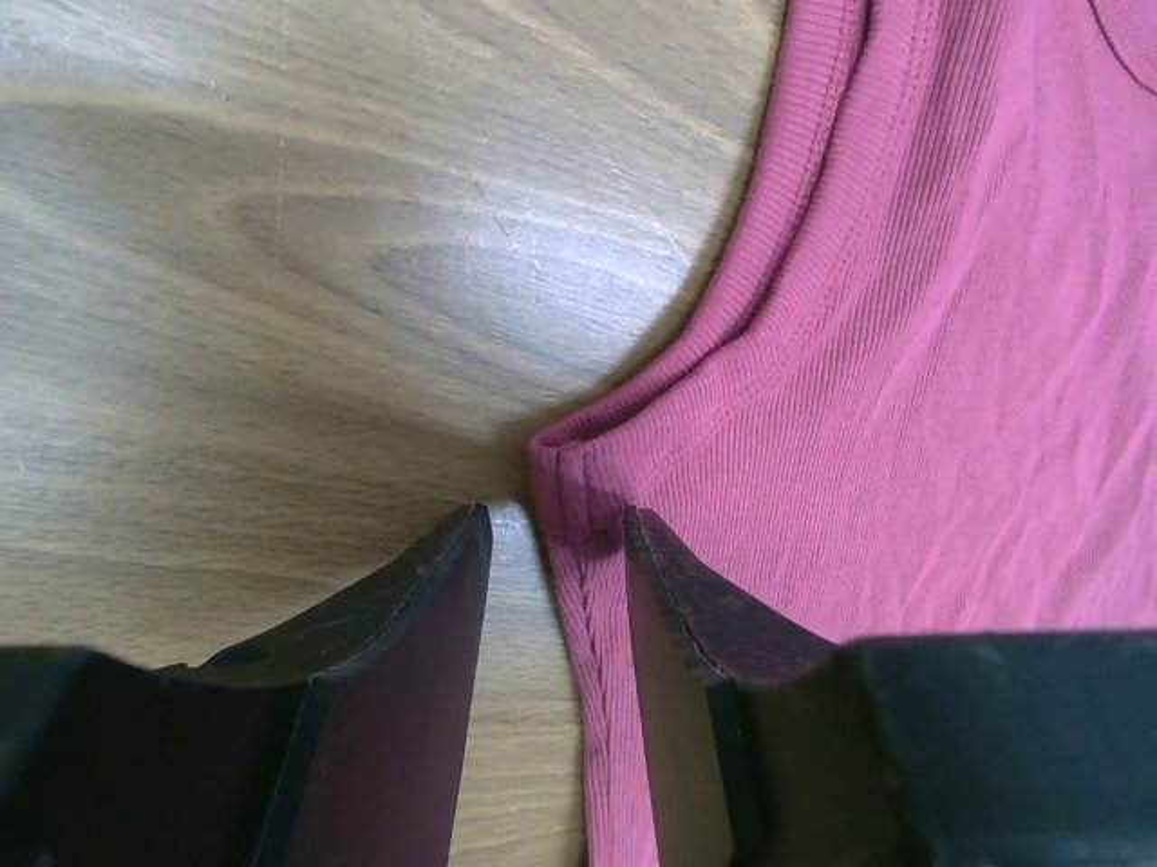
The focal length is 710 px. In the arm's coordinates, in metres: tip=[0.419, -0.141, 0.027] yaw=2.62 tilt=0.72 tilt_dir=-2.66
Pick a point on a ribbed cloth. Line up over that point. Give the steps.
Ribbed cloth: at (893, 423)
Going straight down, the gripper lands at: (547, 512)
Gap right in the image: about 0.105 m
Gap up in the image: about 0.006 m
Image right, in the arm's axes = (cos(yaw), sin(yaw)) = (cos(2.62), sin(2.62)) = (-0.867, 0.498)
Image up, in the arm's axes = (-sin(yaw), cos(yaw)) = (-0.498, -0.867)
Move = gap right * image right + gap up * image up = 0.105 * (-0.867, 0.498) + 0.006 * (-0.498, -0.867) = (-0.094, 0.047) m
Target = tip + move = (0.419, -0.141) + (-0.094, 0.047) = (0.325, -0.094) m
Length of the move = sqrt((-0.094)^2 + 0.047^2) = 0.105 m
Already lined up (within 0.02 m)? 0.105 >= 0.02, so no
